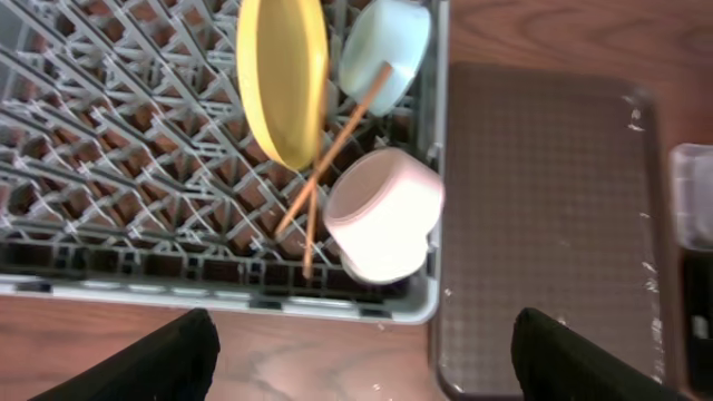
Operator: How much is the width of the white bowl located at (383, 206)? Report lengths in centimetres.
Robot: 11.1cm
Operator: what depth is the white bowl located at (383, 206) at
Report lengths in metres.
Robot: 0.294m
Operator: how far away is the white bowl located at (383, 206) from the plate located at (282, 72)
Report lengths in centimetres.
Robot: 16.1cm
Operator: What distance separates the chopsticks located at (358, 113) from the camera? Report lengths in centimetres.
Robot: 33.9cm
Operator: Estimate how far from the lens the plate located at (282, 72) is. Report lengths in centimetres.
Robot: 33.8cm
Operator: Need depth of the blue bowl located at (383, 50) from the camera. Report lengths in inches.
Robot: 12.9in
